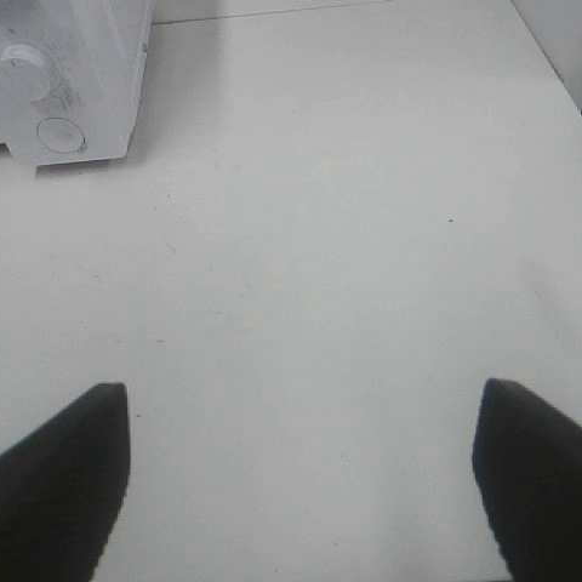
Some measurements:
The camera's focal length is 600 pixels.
How much more forward travel do the fingers need to be level with the microwave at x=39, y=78? Answer in centimeters. No need to be exact.
Answer: around 35 centimetres
Could you work out how far sideways the hand has to go to line up with the microwave? Answer in centimeters. No need to be exact.
Answer: left by 18 centimetres
In this wrist-cam shot, should you move up or down to point straight at the microwave?
Answer: up
